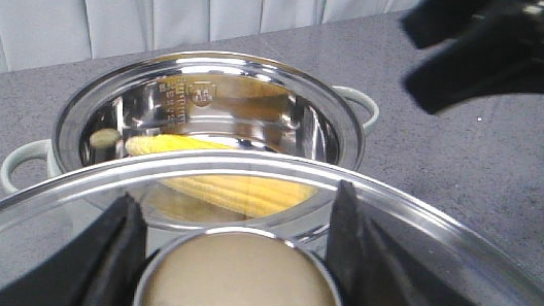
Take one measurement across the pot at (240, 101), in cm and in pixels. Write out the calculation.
True size ≈ 26.7 cm
Opposite edges: (55, 124), (375, 103)
Apparent size = √((375 - 55)² + (124 - 103)²) = 321 px
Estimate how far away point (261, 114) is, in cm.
48.9
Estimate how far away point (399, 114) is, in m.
0.67
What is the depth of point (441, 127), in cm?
64.9
